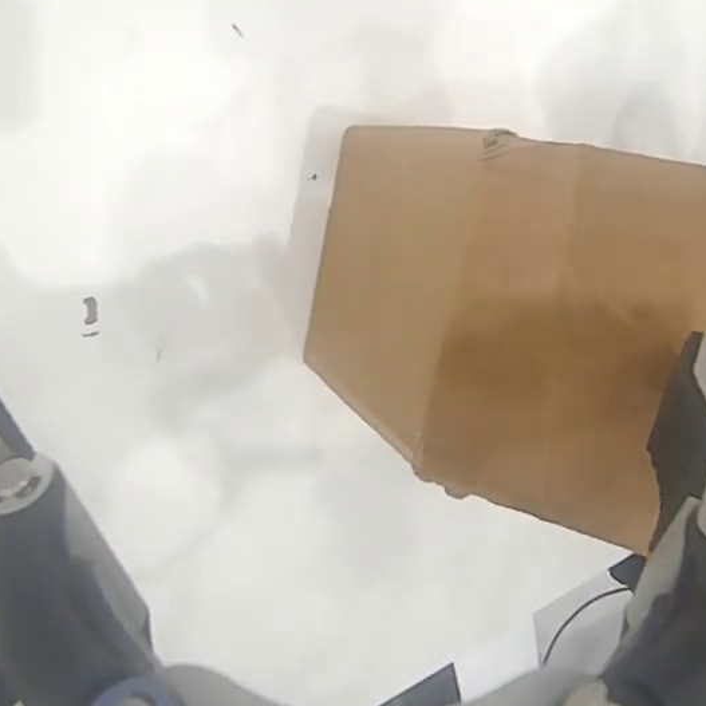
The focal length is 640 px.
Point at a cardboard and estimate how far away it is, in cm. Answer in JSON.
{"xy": [512, 296], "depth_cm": 12.7}
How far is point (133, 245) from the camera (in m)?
0.18
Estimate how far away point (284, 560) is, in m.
0.23
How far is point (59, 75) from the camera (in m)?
0.17
